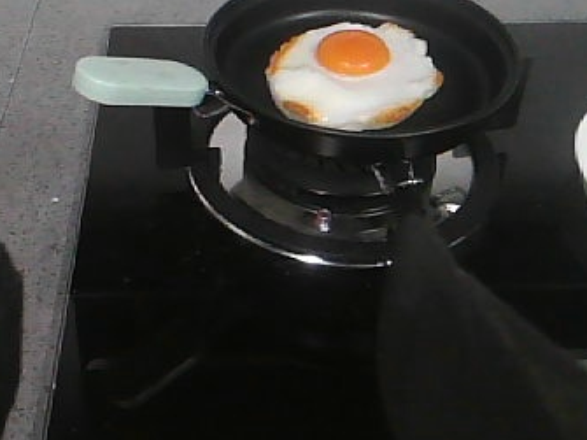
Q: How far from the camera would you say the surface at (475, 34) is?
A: Approximately 468 millimeters
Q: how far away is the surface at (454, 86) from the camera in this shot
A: Approximately 451 millimeters
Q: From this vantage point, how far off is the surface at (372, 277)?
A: Approximately 441 millimeters
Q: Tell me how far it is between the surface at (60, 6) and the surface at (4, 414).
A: Approximately 581 millimeters
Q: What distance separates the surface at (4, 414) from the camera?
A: Approximately 115 millimeters
